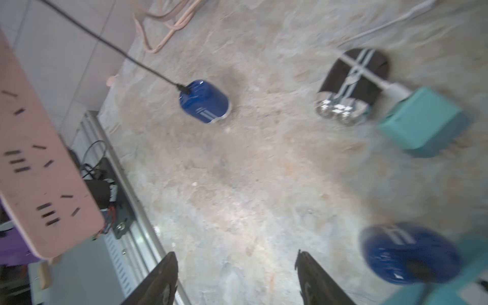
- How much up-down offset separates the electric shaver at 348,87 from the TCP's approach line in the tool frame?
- 7.3 cm up
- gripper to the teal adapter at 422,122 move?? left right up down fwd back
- 15.9 cm right / 5.0 cm up / 8.5 cm forward
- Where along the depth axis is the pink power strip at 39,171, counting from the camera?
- approx. 13.2 cm
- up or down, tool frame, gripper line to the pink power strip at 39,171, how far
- 2.3 cm up
